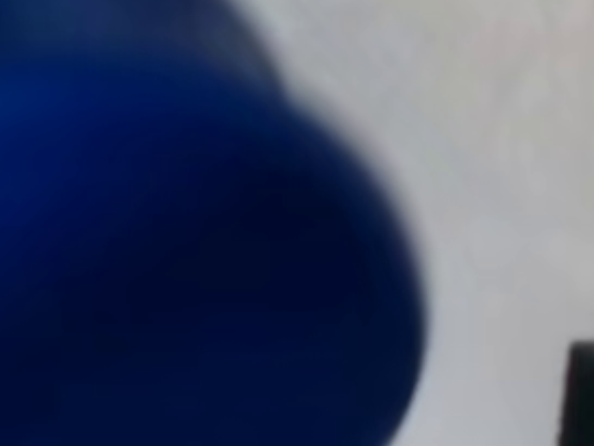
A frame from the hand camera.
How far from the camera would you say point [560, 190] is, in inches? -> 16.1
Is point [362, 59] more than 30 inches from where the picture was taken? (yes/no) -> no
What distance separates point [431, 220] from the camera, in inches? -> 17.0
